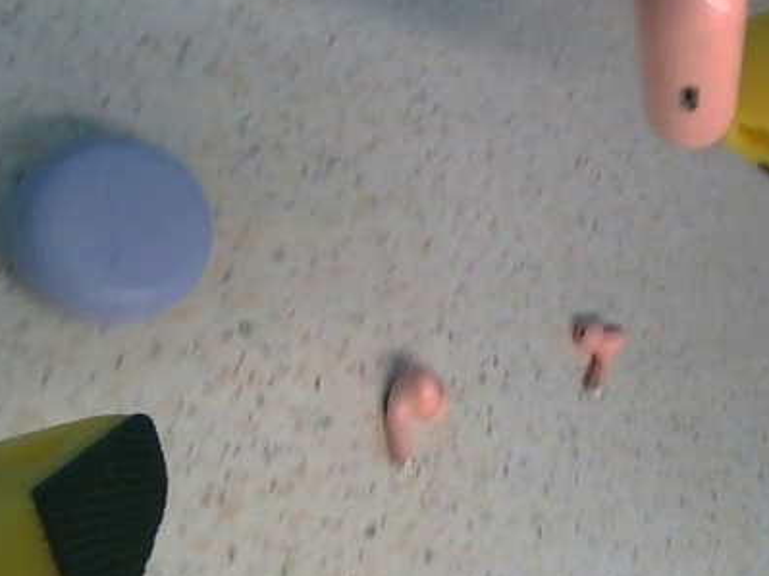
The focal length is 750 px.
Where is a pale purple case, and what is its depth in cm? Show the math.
Position in the image: (110, 228)
Edges: (107, 133), (107, 322)
Size in pixels = 322 - 133 = 189 px
Real size ≈ 4.9 cm
Depth = focal length × real size / size in pixels = 750 × 4.9 / 189 = 19.4 cm
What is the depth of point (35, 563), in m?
0.07
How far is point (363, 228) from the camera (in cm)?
26.5
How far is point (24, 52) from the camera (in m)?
0.20
